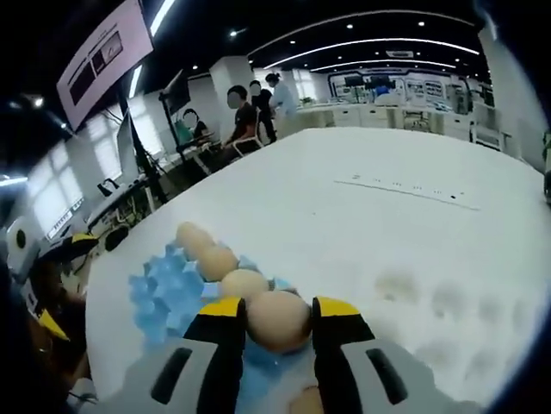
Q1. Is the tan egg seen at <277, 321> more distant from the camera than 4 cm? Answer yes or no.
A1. yes

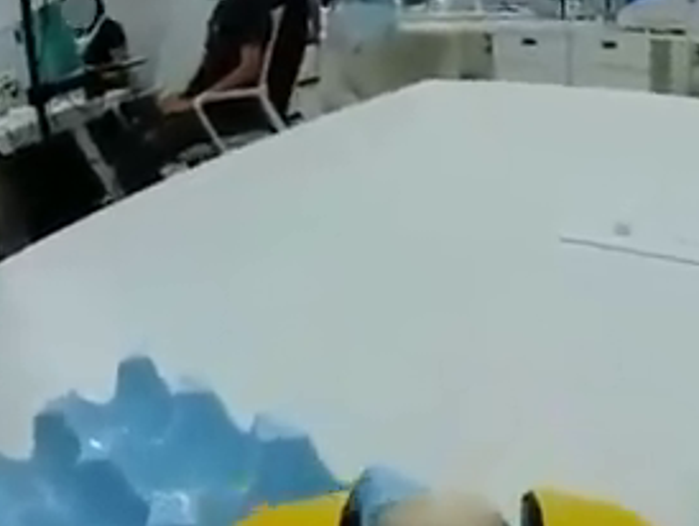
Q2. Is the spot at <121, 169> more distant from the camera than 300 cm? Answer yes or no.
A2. no

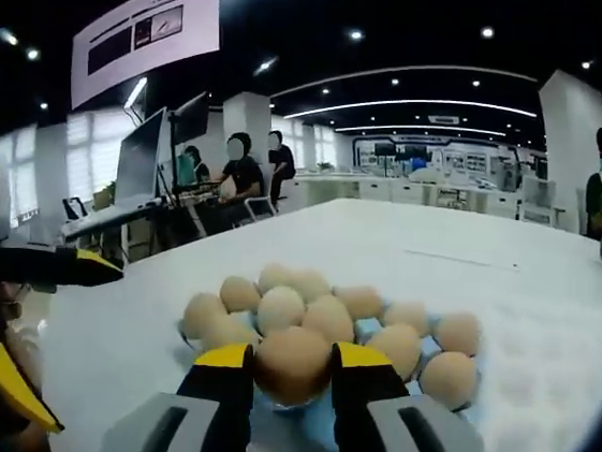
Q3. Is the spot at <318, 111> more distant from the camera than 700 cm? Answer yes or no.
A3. no

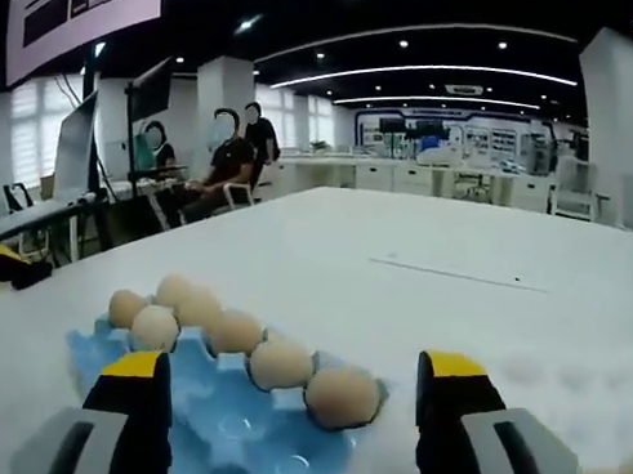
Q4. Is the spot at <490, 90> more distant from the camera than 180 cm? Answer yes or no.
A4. yes

